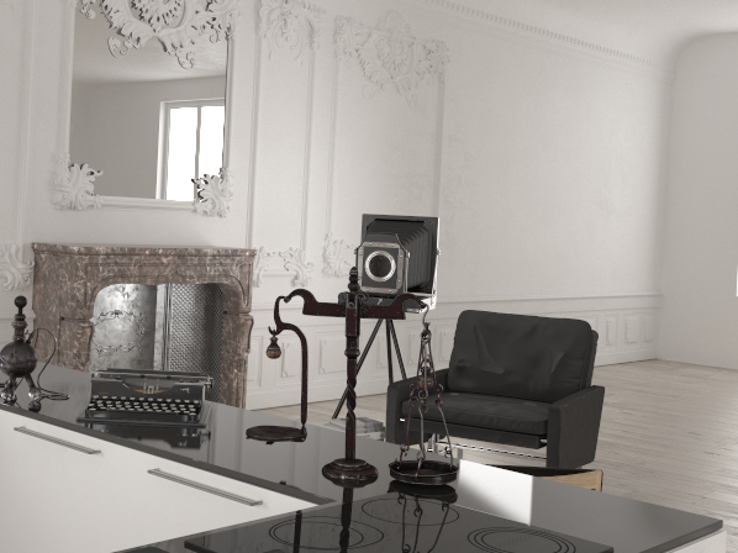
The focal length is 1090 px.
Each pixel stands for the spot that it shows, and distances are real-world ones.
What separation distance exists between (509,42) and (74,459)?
8.41m

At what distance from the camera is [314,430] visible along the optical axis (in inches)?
121

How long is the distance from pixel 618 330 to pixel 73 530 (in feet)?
34.0

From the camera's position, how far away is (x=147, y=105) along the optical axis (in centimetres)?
729

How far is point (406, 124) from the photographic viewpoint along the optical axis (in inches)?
373

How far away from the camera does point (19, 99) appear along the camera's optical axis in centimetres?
652

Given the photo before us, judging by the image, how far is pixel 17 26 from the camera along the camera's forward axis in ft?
21.2

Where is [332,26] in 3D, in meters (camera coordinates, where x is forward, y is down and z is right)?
(8.65, -2.00, -0.29)

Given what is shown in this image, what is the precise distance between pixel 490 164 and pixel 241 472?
324 inches

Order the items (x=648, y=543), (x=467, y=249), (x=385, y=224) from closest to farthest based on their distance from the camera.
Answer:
(x=648, y=543)
(x=385, y=224)
(x=467, y=249)

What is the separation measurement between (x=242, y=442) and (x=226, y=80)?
17.6 ft

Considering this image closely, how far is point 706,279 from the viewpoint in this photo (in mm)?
13050

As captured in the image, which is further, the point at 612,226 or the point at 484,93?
the point at 612,226

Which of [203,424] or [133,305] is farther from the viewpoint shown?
[133,305]

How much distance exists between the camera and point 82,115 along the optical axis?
689 cm

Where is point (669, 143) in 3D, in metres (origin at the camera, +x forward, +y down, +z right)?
(13.31, -1.59, 3.56)

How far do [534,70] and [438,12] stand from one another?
5.54 ft

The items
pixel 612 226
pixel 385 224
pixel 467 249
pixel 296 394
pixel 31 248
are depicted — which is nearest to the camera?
pixel 31 248

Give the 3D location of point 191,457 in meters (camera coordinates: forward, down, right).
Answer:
(2.63, 0.44, -0.43)

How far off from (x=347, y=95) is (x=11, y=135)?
3147mm

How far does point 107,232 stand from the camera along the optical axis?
712cm

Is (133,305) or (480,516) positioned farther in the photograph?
(133,305)

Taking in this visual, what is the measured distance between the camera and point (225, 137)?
7.85 meters
